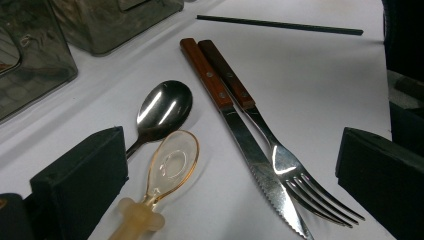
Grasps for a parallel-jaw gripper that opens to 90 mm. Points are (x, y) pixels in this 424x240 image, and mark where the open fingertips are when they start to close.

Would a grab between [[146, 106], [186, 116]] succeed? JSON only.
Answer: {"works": false, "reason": "too_narrow"}

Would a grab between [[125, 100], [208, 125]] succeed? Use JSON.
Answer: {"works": true}

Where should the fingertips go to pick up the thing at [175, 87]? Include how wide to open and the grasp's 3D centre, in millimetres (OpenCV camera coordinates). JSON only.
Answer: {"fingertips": [[120, 100], [213, 122]], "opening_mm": 75, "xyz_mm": [-36, -7, 168]}

